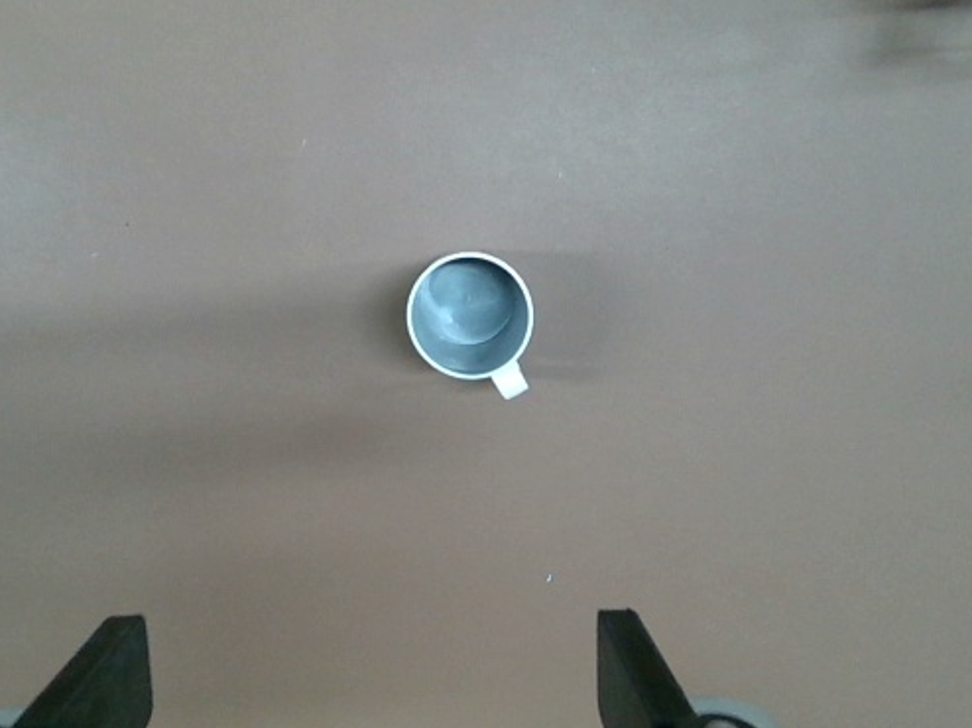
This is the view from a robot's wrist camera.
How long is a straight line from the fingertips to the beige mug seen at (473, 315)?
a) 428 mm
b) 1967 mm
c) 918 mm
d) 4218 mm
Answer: a) 428 mm
